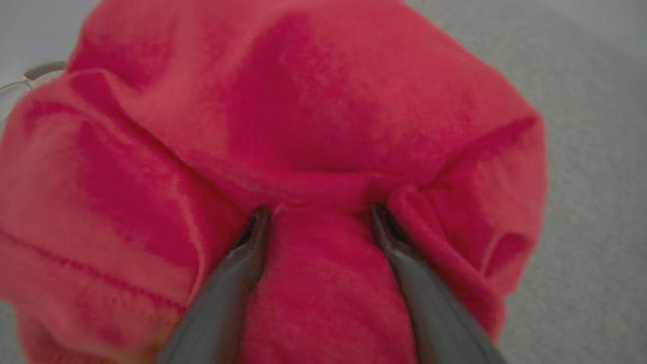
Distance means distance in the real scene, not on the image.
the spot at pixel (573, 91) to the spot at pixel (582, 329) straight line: 15.4 cm.
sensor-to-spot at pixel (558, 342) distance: 10.2 cm.
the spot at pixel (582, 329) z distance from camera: 10.4 cm.
